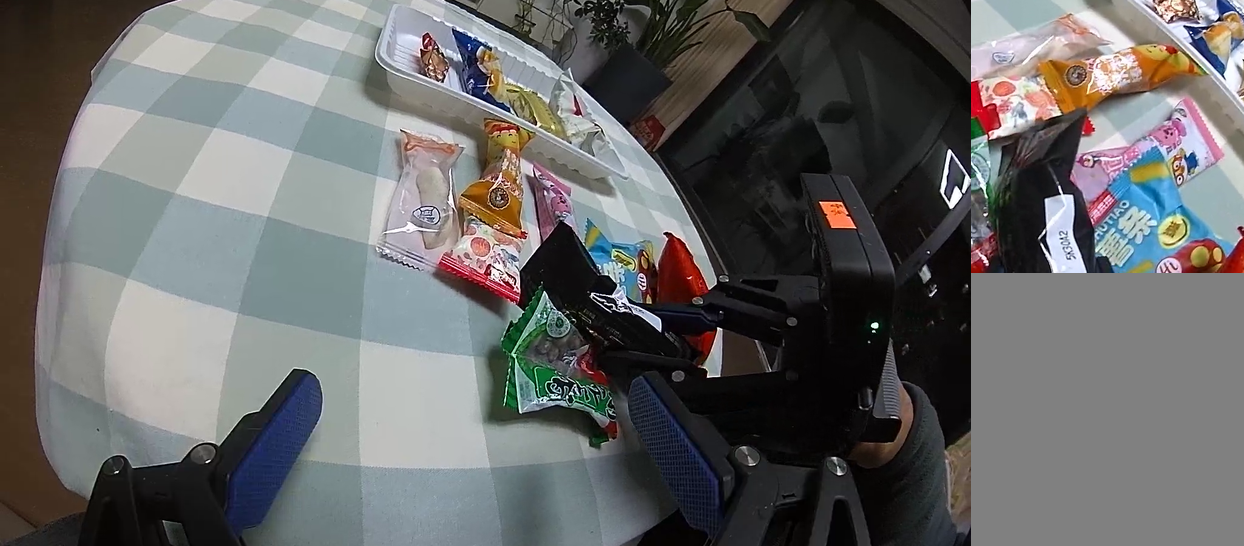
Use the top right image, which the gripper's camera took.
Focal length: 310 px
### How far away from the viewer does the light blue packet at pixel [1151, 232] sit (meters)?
It's roughly 0.131 m from the lens.

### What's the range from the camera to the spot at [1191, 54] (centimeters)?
I'd say 22.7 cm.

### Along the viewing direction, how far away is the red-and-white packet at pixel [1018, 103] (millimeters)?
Maybe 157 mm.

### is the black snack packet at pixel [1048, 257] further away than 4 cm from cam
Yes.

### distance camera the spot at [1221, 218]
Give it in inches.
The depth is 7.3 in.

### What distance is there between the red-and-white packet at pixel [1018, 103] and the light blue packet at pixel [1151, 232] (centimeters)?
roughly 9.5 cm

